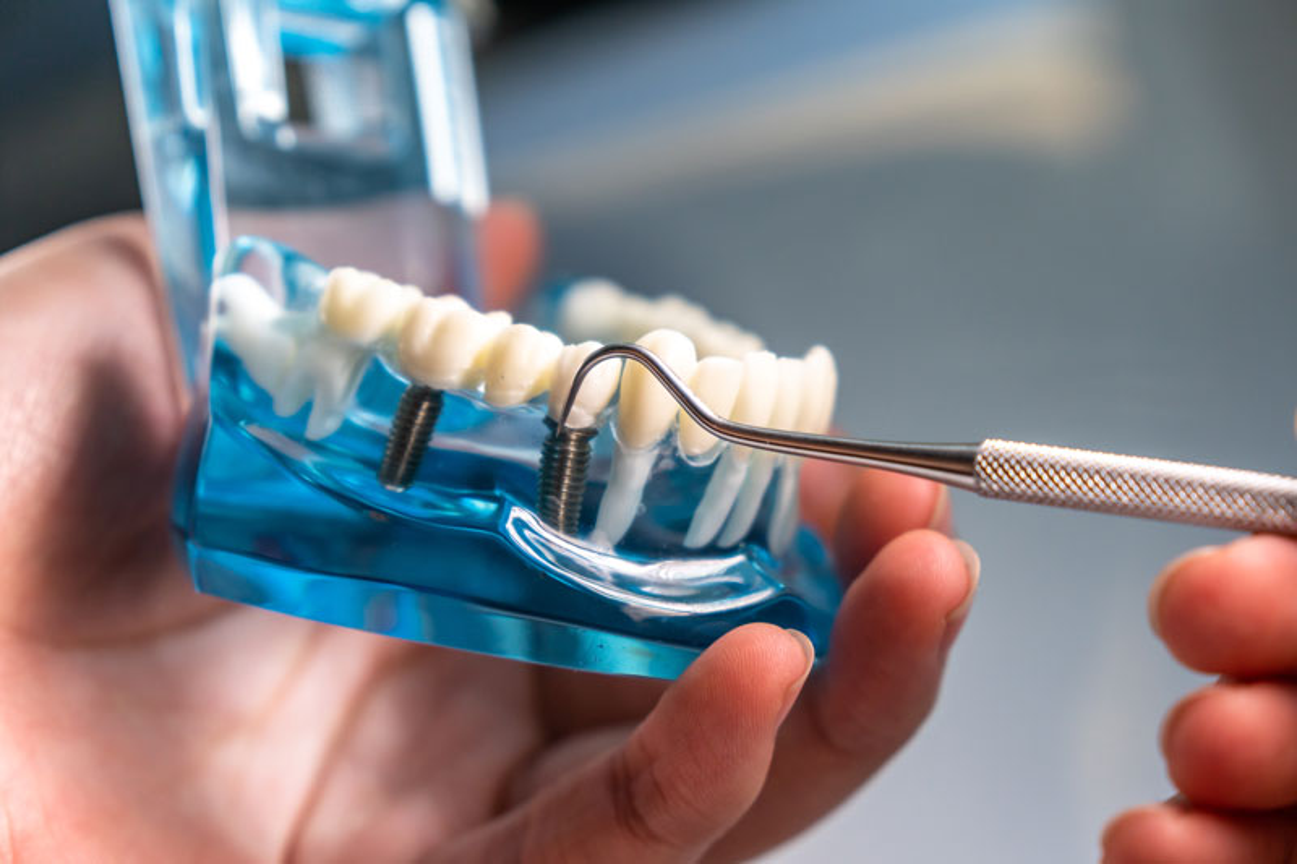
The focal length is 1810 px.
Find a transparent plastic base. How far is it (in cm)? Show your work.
Position in the image: (461, 529)
Endpoints: (188, 451), (826, 631)
Size in the image = √((826 − 188)² + (631 − 451)²) = 663 px
Physical size ≈ 7.7 cm
Distance from the camera = focal length × physical size ÷ size in the image = 1810 × 7.7 ÷ 663 = 21.0 cm
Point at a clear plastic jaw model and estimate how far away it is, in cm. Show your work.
Position in the image: (493, 472)
Endpoints: (206, 423), (819, 545)
Size in the image = √((819 − 206)² + (545 − 423)²) = 625 px
Physical size ≈ 7.3 cm
Distance from the camera = focal length × physical size ÷ size in the image = 1810 × 7.3 ÷ 625 = 21.1 cm
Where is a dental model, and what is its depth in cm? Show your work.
Position in the image: (550, 375)
Endpoints: (219, 321), (822, 428)
Size in the image = √((822 − 219)² + (428 − 321)²) = 612 px
Physical size ≈ 7.2 cm
Distance from the camera = focal length × physical size ÷ size in the image = 1810 × 7.2 ÷ 612 = 21.3 cm
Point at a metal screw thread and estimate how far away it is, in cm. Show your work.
Position in the image: (563, 475)
Endpoints: (560, 530), (568, 427)
Size in the image = √((568 − 560)² + (530 − 427)²) = 103 px
Physical size ≈ 1.2 cm
Distance from the camera = focal length × physical size ÷ size in the image = 1810 × 1.2 ÷ 103 = 21.1 cm
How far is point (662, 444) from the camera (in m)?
0.212
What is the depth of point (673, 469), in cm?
21.4
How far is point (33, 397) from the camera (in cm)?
23.2
